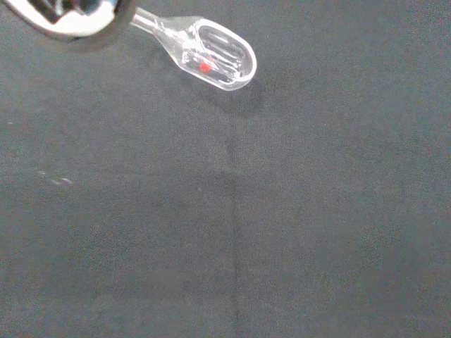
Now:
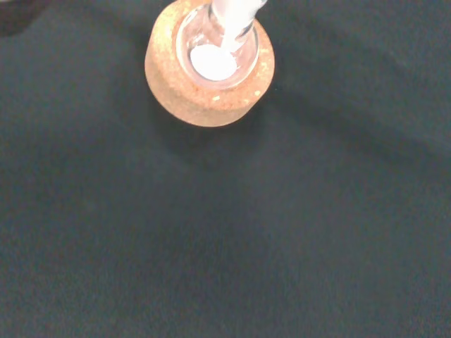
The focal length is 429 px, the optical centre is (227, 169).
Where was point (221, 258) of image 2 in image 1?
out of view
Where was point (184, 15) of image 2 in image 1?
out of view
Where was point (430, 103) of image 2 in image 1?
[114, 225]
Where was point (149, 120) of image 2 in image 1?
out of view
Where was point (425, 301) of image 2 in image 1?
out of view
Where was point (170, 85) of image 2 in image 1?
out of view
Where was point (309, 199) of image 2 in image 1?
out of view
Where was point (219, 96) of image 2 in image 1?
out of view
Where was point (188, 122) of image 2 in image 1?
out of view
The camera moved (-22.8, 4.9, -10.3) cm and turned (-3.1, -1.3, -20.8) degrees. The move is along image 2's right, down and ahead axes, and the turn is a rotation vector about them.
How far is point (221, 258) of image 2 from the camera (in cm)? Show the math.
Match in image 1: out of view, so can't triangulate
Depth ≈ 26.0 cm
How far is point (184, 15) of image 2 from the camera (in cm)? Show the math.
Match in image 1: out of view, so can't triangulate
Depth ≈ 26.3 cm
